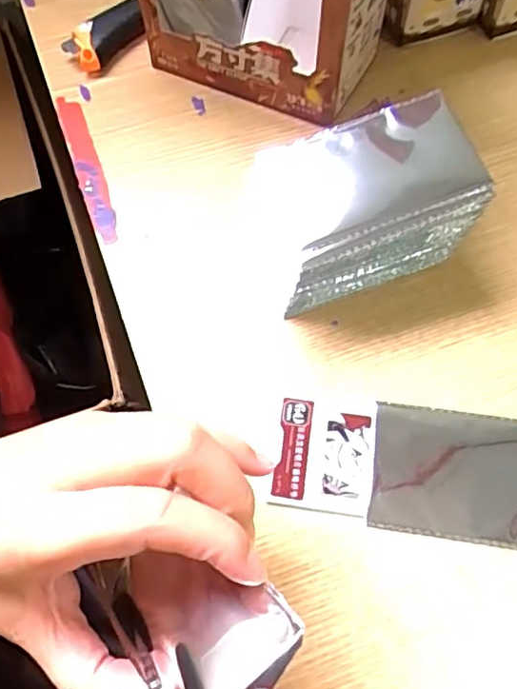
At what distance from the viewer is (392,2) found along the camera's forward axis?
1.599 feet

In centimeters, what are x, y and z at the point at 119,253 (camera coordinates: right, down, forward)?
(-9.6, -6.3, 42.1)

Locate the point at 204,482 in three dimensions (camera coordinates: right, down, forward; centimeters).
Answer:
(-1.9, 4.8, 21.2)

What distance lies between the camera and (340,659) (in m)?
0.304

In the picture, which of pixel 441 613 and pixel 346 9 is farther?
pixel 346 9

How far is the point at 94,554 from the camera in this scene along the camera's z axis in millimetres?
201

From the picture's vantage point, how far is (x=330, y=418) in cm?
35.9

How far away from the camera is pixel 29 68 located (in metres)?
0.862

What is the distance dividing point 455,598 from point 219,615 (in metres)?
0.133

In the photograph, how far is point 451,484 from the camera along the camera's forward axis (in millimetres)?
344

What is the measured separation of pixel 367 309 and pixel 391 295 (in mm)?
19

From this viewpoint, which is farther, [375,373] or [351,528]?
[375,373]

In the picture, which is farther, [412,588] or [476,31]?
[476,31]

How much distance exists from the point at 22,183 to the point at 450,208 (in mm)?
545

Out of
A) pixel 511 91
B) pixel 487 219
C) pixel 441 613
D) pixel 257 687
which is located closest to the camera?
pixel 257 687

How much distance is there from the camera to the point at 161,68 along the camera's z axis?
0.491 metres

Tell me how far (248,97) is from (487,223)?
7.94 inches

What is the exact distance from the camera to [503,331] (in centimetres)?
38.8

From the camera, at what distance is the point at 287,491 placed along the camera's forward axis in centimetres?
34.1

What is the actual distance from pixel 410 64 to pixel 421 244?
20.4cm

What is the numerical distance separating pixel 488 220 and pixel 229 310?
187 mm

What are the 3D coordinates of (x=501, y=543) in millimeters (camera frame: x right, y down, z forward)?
(129, 106, 331)

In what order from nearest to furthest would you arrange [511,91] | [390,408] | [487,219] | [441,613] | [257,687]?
[257,687] → [441,613] → [390,408] → [487,219] → [511,91]
